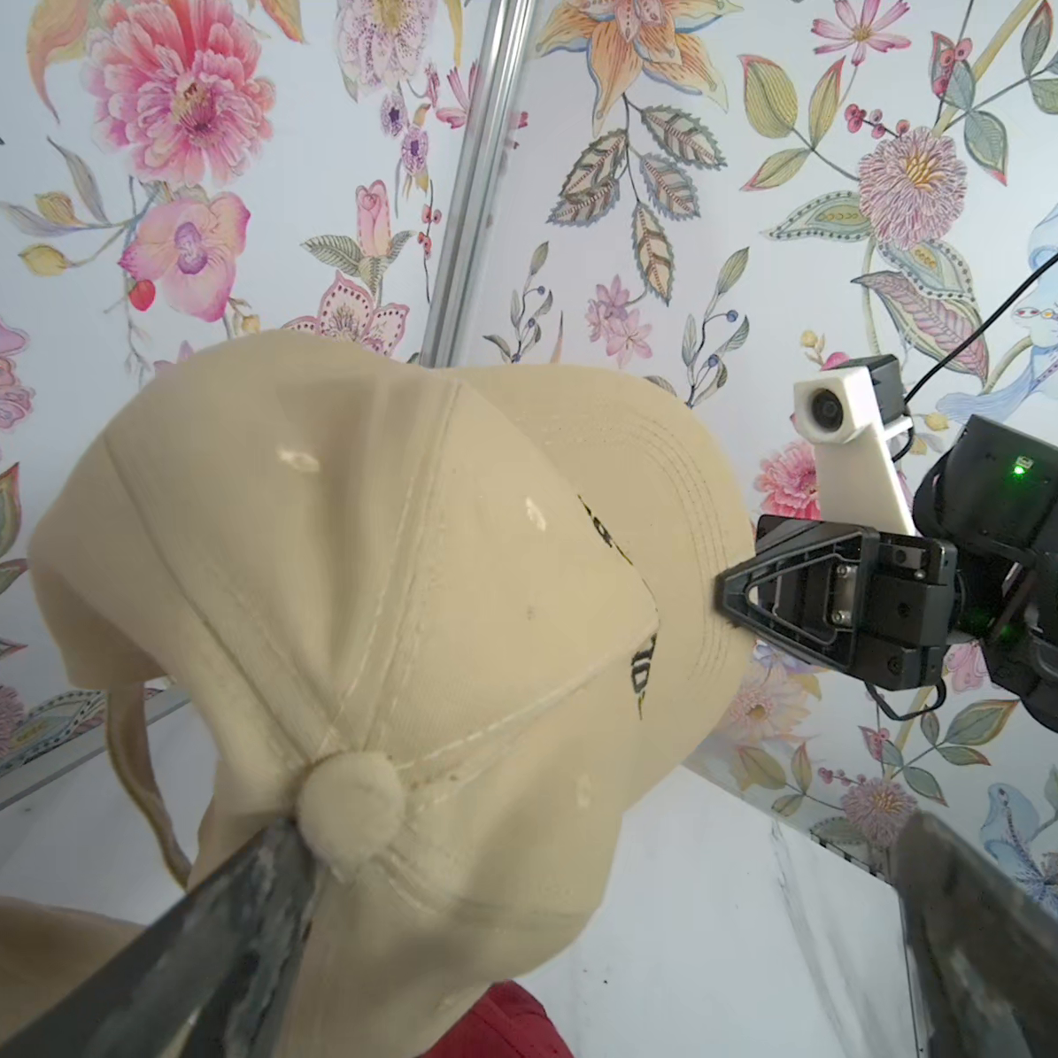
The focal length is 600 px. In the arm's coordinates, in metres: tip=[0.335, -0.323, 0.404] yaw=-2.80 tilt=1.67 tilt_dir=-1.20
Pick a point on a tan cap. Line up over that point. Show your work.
Tan cap: at (412, 561)
Going straight down, the gripper lands at: (561, 965)
Offset right in the image: about -0.043 m
Offset up in the image: about 0.022 m
Image right, in the arm's axes = (cos(yaw), sin(yaw)) = (cos(-2.80), sin(-2.80)) = (-0.942, -0.335)
Image up, in the arm's axes = (-sin(yaw), cos(yaw)) = (0.335, -0.942)
Move = offset right * image right + offset up * image up = -0.043 * (-0.942, -0.335) + 0.022 * (0.335, -0.942) = (0.048, -0.006) m
Goal = tip + move = (0.335, -0.323) + (0.048, -0.006) = (0.383, -0.329) m
Length of the move = sqrt(0.048^2 + (-0.006)^2) = 0.048 m
Lined up already (within 0.02 m)? 0.048 >= 0.02, so no
